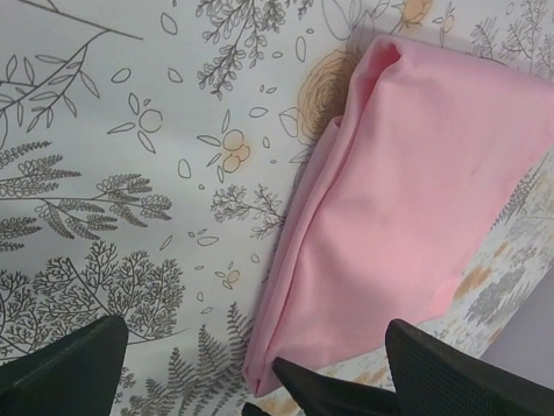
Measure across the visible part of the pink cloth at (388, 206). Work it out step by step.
Physical span ≈ 21.8 cm
Opposite edges: (263, 394), (487, 60)
Span in the image = √((487 - 263)² + (394 - 60)²) = 402 px
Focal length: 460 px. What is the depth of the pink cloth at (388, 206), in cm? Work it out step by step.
Depth = focal length · physical span / span in the image = 460 · 21.8 / 402 = 24.9 cm
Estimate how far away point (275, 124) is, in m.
0.183
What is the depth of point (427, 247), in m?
0.300
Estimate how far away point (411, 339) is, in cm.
12.4
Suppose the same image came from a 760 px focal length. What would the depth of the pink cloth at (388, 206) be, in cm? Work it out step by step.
Depth = focal length · physical span / span in the image = 760 · 21.8 / 402 = 41.2 cm
